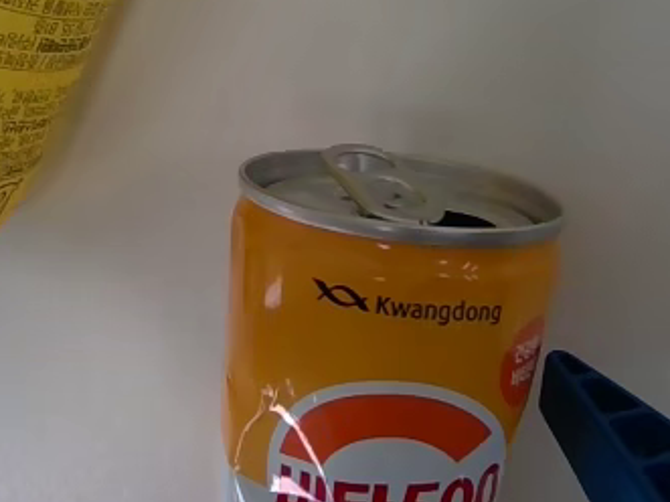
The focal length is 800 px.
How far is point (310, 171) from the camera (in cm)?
14.9
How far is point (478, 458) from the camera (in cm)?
11.0
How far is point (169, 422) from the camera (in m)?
0.191
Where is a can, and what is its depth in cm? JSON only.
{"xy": [383, 357], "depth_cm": 10.6}
